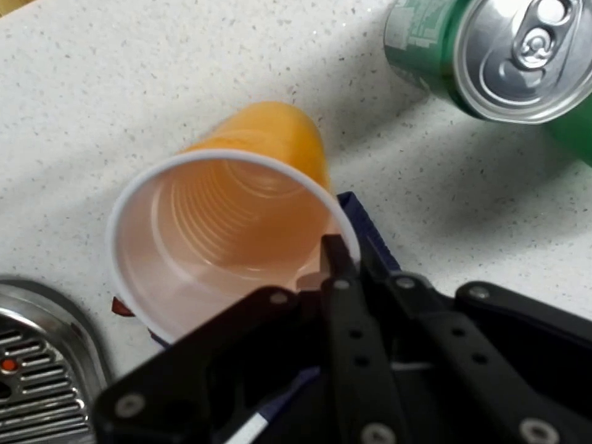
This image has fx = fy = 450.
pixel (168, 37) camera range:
0.239 meters
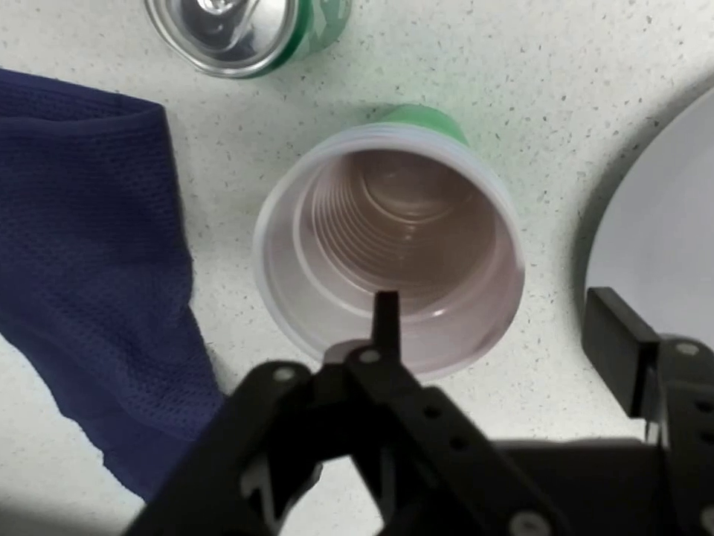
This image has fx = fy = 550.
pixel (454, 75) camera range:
0.278 meters
